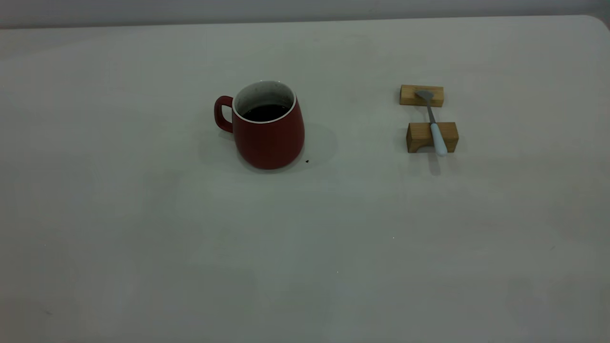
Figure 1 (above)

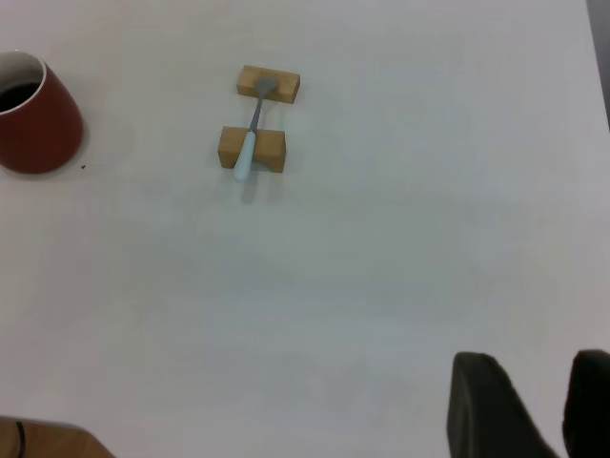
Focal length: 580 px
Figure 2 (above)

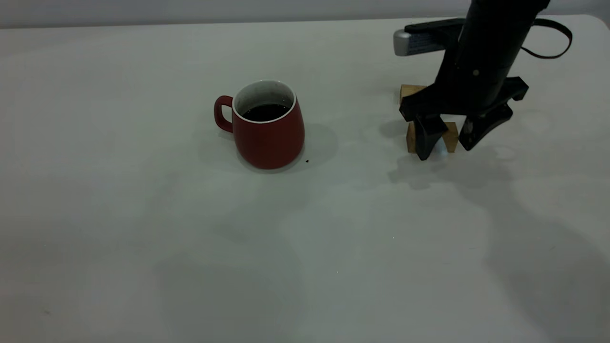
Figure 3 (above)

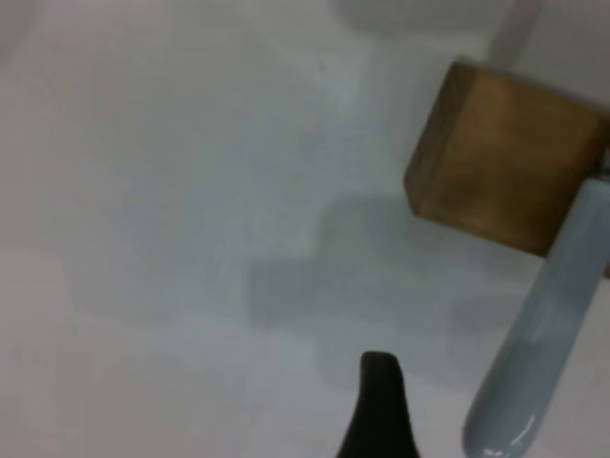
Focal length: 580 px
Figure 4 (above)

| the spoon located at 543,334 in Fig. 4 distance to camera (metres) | 0.11 |
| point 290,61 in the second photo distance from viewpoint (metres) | 0.65 |
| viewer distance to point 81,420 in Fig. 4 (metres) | 0.19 |
